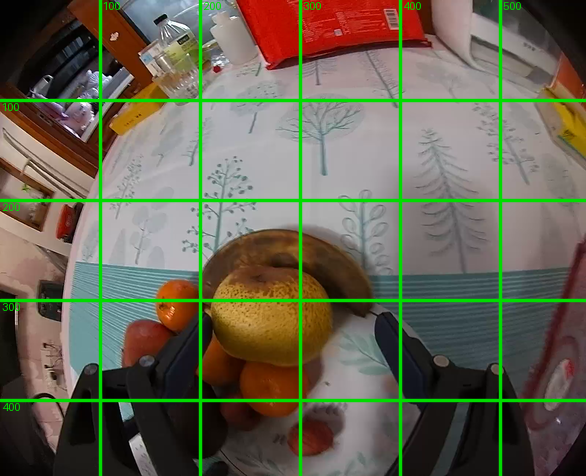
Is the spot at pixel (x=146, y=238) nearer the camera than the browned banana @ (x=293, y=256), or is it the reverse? The browned banana @ (x=293, y=256).
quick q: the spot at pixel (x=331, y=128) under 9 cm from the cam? No.
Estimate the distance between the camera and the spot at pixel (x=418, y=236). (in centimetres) 14.9 cm.
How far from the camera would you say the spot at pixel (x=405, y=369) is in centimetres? 7.6 cm.
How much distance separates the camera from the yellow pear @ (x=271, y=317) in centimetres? 10.1 cm.
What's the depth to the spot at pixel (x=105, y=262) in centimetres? 25.2 cm.
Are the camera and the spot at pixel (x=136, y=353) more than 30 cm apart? No.
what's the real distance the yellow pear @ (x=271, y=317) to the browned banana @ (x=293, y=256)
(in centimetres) 5.0 cm.
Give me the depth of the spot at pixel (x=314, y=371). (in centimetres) 14.3 cm.
